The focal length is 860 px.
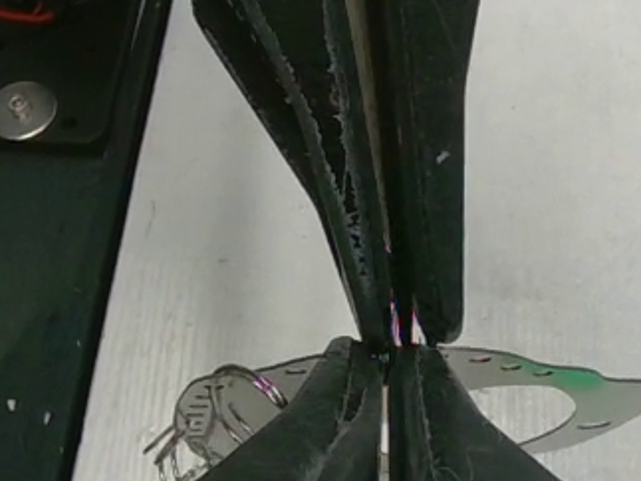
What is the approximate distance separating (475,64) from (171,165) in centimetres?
14.3

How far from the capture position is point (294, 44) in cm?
11.5

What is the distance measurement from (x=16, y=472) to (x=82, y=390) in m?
0.04

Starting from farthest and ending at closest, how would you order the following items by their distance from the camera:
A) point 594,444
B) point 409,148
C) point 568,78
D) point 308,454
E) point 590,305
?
point 568,78, point 590,305, point 594,444, point 409,148, point 308,454

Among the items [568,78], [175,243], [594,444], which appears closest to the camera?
[594,444]

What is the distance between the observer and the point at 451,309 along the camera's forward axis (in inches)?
5.17

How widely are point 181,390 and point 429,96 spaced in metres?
0.23

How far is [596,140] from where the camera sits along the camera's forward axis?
369 mm

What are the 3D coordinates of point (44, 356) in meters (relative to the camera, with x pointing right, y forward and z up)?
(-0.103, 0.336, -0.044)

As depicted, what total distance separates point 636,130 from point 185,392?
22.1 cm

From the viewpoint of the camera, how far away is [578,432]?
309 millimetres

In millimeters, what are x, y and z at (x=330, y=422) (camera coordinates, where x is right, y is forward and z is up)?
(1, 104, -22)

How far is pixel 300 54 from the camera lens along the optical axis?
4.54 inches

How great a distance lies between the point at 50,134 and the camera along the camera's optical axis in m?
0.37

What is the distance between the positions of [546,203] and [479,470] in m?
0.28

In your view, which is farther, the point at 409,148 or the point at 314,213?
the point at 314,213

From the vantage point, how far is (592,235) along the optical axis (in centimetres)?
34.7

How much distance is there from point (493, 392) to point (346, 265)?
20.7cm

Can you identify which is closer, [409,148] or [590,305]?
[409,148]

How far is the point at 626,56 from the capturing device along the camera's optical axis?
1.276ft

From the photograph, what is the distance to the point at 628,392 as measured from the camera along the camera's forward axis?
314mm

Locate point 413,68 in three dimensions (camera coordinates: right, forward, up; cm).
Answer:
(1.3, 11.5, 2.3)

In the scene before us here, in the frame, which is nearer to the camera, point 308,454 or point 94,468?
point 308,454
